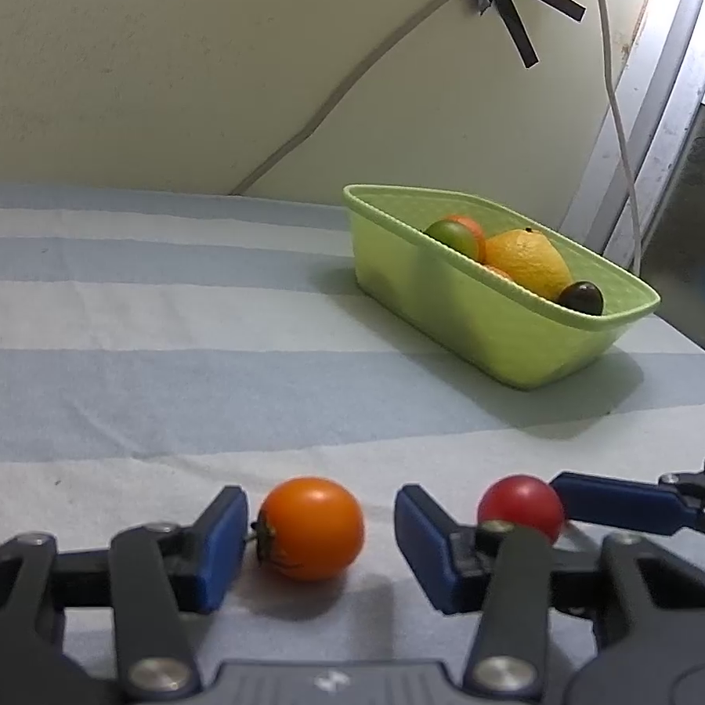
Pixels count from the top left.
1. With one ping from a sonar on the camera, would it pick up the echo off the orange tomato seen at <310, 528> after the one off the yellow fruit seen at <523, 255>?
no
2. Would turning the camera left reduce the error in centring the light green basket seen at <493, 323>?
no
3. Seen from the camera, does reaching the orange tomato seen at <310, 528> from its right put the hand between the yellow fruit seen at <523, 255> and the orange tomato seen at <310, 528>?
yes
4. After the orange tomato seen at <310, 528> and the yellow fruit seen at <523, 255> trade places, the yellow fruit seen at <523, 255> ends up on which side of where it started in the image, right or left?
left
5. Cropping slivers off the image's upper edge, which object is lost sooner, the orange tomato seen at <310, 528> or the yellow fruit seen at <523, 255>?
the yellow fruit
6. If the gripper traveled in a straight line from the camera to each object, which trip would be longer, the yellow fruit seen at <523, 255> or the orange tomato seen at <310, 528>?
the yellow fruit
